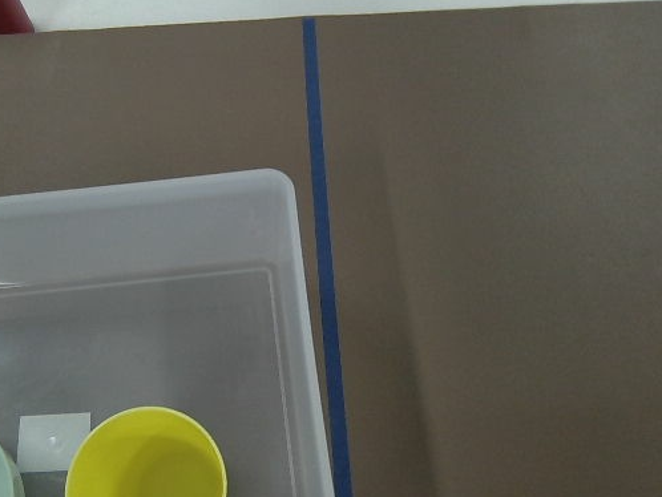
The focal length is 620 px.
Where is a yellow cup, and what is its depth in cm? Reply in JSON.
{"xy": [145, 491], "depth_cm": 36.6}
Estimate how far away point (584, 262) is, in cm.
40.7
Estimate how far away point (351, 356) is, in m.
0.392
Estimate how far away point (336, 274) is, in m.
0.412
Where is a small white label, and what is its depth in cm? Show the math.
Position in the image: (51, 440)
Edge pixels: (53, 415), (53, 471)
Size in the image = 471 - 415 = 56 px
True size ~ 3.4 cm
Distance = focal length * true size / size in the image = 620 * 3.4 / 56 = 37.6 cm
